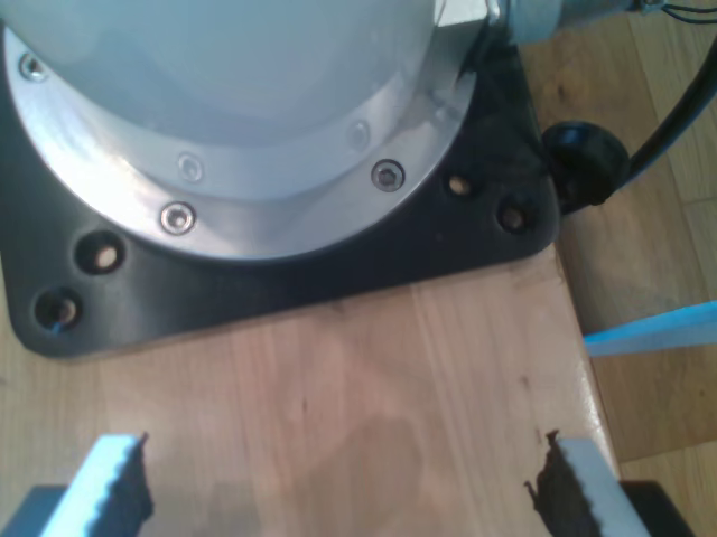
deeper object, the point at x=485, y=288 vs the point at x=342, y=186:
The point at x=485, y=288
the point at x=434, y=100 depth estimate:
13.1 centimetres
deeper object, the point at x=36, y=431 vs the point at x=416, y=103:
The point at x=36, y=431
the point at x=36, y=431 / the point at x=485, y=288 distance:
12.4 centimetres
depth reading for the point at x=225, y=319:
18.0 centimetres
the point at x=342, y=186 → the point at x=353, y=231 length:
2.1 centimetres
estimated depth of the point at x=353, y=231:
16.6 centimetres
